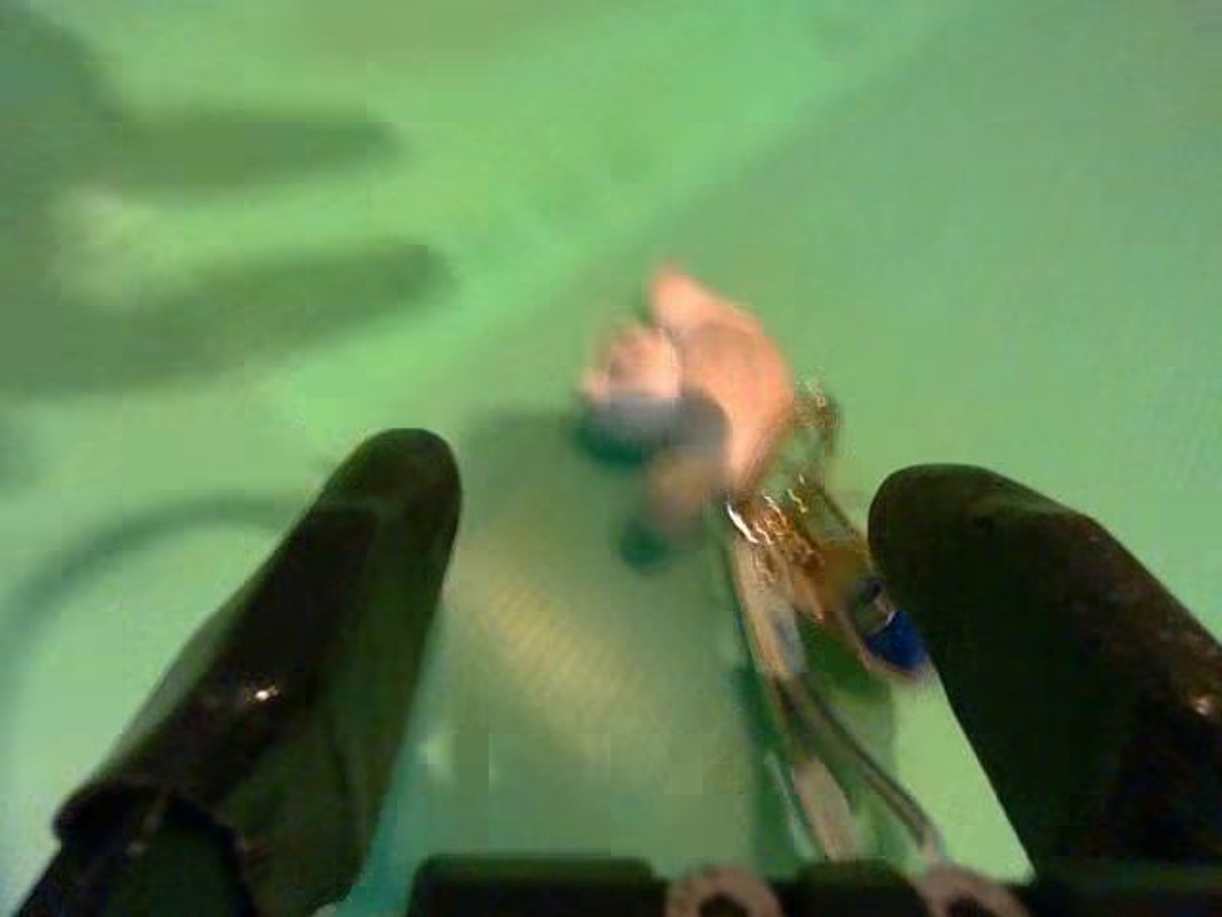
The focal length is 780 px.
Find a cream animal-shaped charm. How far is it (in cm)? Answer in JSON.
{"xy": [690, 383], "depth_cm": 13.9}
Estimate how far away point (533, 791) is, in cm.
11.7
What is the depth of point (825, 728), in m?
0.123
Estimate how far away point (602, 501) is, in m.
0.139
